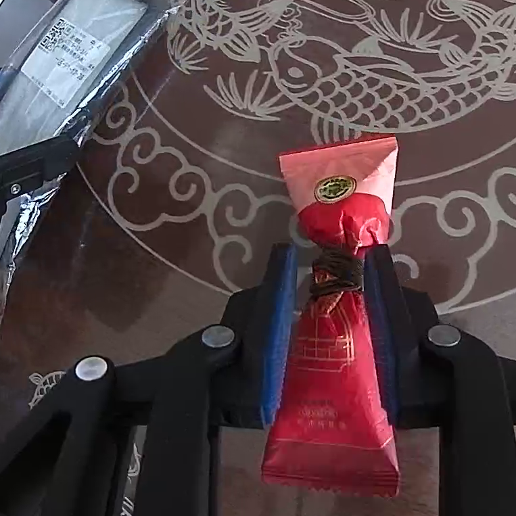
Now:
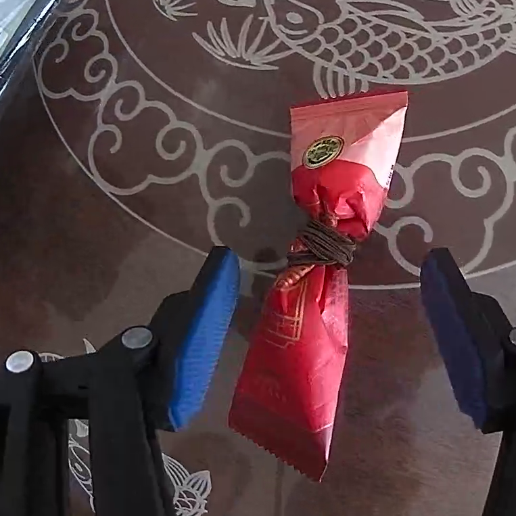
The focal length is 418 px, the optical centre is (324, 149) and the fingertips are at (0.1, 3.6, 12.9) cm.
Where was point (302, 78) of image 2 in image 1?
[301, 128]
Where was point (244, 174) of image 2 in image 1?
[247, 214]
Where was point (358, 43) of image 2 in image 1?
[353, 95]
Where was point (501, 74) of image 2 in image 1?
[486, 120]
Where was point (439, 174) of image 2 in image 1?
[425, 215]
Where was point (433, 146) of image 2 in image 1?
[419, 189]
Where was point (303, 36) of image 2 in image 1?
[303, 89]
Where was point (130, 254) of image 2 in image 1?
[149, 283]
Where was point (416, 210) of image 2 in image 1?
[403, 249]
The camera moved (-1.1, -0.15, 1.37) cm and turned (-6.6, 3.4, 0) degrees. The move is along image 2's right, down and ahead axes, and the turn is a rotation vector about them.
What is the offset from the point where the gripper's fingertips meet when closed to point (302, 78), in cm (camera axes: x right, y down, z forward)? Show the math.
Same point in image 1: (301, 128)
Lens distortion: small
Corrected for the turn = (301, 128) rotated by (6.6, -3.4, 0) degrees = (276, 79)
Parallax in x = 276 − 302 = -26 px
Pixels from centre = 276 − 324 = -48 px
Depth = (focal length × move right − pixels from centre × move ahead) ÷ parallax = (418 × (-1.1) − (-48) × 1.37) ÷ (-26) = (-459.8 − (-65.76)) ÷ (-26) = -394.04 ÷ (-26) = 15.2 cm
Right of the camera = (x − centre x) × depth ÷ focal length = (302 − 324) × 15.2 ÷ 418 = -0.8 cm
Down from the camera = (y − centre y) × depth ÷ focal length = (78 − 149) × 15.2 ÷ 418 = -2.6 cm
Offset = (right, down, depth) − fingertips = (-0.8, -2.6, 15.2) − (0.1, 3.6, 12.9) = (-0.9, -6.2, 2.3) cm
Would the fingertips close on that exact spot? no
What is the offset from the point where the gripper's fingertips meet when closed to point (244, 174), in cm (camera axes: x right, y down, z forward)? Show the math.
Same point in image 1: (247, 214)
Lens distortion: small
Corrected for the turn = (247, 214) rotated by (6.6, -3.4, 0) degrees = (222, 166)
Parallax in x = 222 − 244 = -22 px
Pixels from centre = 222 − 324 = -102 px
Depth = (focal length × move right − pixels from centre × move ahead) ÷ parallax = (418 × (-1.1) − (-102) × 1.37) ÷ (-22) = (-459.8 − (-139.74)) ÷ (-22) = -320.06 ÷ (-22) = 14.5 cm
Right of the camera = (x − centre x) × depth ÷ focal length = (244 − 324) × 14.5 ÷ 418 = -2.8 cm
Down from the camera = (y − centre y) × depth ÷ focal length = (174 − 149) × 14.5 ÷ 418 = 0.9 cm
Offset = (right, down, depth) − fingertips = (-2.8, 0.9, 14.5) − (0.1, 3.6, 12.9) = (-2.9, -2.7, 1.6) cm
Would the fingertips close on that exact spot? no
